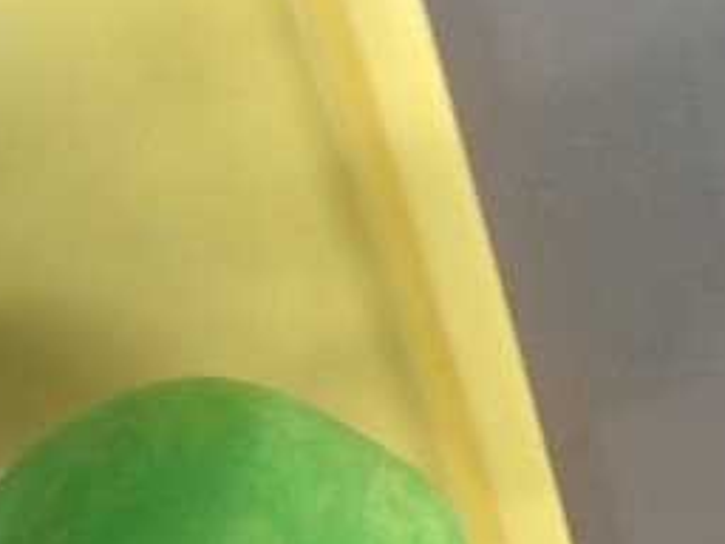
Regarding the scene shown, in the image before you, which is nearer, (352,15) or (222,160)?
(352,15)

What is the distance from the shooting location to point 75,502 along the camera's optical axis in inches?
5.25

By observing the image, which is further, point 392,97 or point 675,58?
point 675,58

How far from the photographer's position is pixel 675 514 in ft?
1.01

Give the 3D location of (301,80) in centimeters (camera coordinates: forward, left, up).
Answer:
(24.5, 1.4, 4.3)

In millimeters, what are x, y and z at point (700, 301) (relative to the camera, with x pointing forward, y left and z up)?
(282, -84, -7)

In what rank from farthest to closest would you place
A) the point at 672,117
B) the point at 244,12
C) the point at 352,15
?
the point at 672,117 > the point at 244,12 > the point at 352,15

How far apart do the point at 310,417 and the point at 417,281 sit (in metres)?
0.10

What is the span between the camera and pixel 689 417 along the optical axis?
295mm

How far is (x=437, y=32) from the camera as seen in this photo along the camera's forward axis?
248 mm

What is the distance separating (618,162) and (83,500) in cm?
17.1

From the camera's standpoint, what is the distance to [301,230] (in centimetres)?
26.0

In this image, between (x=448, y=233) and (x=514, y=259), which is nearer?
(x=448, y=233)

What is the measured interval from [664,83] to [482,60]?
0.141 feet

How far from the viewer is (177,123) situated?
247 mm

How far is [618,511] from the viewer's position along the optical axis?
12.03 inches

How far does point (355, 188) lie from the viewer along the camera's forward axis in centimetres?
25.1

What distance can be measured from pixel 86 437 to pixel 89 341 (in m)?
0.12

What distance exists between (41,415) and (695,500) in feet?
0.58

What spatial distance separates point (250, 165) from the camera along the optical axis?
0.828ft

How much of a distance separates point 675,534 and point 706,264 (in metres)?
0.08

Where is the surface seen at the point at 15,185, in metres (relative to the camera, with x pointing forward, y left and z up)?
(0.250, 0.081, 0.020)

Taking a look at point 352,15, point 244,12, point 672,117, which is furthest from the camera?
point 672,117
